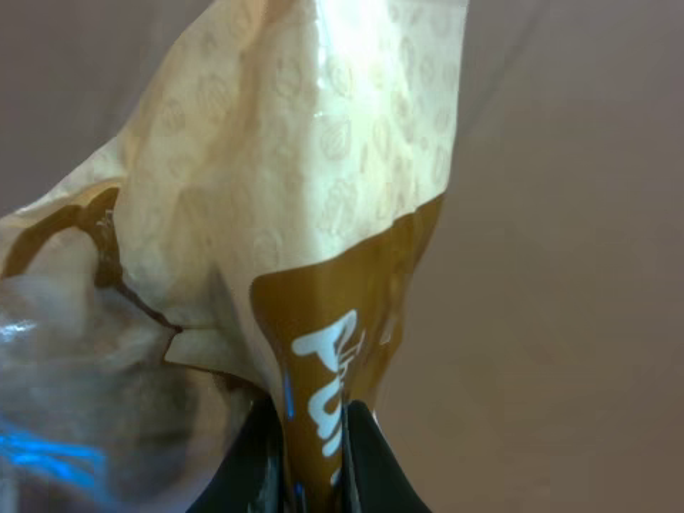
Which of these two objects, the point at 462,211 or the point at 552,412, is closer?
the point at 462,211

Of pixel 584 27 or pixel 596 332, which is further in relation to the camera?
pixel 596 332

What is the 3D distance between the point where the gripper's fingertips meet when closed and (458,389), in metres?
0.20

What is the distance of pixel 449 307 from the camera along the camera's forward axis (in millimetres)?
255

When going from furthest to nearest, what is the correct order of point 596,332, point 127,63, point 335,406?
1. point 596,332
2. point 127,63
3. point 335,406

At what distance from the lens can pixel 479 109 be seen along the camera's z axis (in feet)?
0.71

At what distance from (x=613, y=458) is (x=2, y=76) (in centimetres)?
41.2

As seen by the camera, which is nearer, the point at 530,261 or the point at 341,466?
the point at 341,466

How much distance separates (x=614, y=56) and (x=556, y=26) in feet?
0.11

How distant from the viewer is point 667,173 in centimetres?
24.5

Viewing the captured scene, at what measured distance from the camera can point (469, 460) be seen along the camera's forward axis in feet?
0.99

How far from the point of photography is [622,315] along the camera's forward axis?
0.909 feet

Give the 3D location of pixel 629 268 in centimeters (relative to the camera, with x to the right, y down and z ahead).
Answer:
(16.0, 0.7, 26.5)

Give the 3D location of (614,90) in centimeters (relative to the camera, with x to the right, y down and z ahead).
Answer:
(12.9, -7.9, 22.3)

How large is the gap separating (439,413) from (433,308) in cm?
7.3

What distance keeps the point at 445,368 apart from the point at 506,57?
0.544ft

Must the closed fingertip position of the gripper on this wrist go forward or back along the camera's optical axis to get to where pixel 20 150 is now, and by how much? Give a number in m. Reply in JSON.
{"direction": "forward", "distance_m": 0.097}

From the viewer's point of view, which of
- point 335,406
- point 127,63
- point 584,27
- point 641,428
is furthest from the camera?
point 641,428

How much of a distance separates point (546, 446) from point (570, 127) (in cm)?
20.5

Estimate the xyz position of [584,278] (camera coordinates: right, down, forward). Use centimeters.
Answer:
(13.4, 1.2, 26.3)

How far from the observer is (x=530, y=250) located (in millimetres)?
250

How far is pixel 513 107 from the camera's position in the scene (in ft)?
0.72

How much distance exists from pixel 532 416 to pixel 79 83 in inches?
12.10

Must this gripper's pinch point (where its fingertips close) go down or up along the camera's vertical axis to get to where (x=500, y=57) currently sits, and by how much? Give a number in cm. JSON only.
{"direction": "up", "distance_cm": 12.4}

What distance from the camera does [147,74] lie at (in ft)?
0.62

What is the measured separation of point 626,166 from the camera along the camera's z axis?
240 millimetres

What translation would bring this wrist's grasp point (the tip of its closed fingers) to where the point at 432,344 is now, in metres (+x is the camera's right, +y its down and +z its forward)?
(0.056, 0.015, 0.168)
